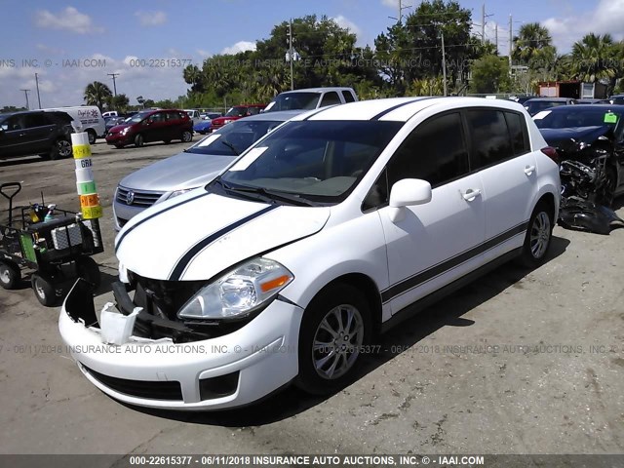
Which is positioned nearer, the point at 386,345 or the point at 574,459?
the point at 574,459

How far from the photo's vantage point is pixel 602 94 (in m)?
31.5

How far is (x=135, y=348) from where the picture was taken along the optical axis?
305 centimetres

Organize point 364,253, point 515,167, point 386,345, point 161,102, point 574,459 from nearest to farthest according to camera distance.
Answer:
point 574,459, point 364,253, point 386,345, point 515,167, point 161,102

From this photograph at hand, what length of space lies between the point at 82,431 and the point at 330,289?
5.33 ft

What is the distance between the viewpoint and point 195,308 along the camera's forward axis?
3025 millimetres

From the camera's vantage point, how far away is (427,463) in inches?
112

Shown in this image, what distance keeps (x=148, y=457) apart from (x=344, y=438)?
3.41ft

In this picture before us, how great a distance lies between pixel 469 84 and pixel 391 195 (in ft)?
186

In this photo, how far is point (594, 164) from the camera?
741 cm

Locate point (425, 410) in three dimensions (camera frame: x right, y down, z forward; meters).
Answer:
(0.66, 1.03, 3.28)

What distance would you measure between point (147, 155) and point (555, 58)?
1905 inches

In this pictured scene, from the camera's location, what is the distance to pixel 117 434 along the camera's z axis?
10.4ft

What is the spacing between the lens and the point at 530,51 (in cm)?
6347

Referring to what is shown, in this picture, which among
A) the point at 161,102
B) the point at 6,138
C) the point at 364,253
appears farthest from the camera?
the point at 161,102

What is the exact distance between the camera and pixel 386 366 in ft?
12.5

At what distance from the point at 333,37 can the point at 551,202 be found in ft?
225

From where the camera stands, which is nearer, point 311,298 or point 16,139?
point 311,298

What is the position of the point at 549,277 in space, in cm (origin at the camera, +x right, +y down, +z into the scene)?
(230, 42, 545)

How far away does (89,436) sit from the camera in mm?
3154

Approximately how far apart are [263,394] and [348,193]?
1.36m

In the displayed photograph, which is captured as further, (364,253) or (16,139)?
(16,139)

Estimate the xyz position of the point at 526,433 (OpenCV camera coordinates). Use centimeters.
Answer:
(116, 108, 304)
